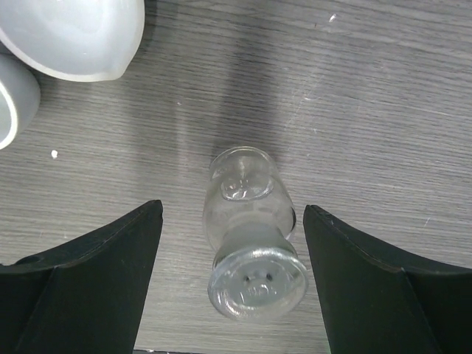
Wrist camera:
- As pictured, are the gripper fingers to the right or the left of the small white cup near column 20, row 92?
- right
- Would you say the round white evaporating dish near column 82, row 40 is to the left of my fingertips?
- yes
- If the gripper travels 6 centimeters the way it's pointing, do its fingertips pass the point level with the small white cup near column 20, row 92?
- yes
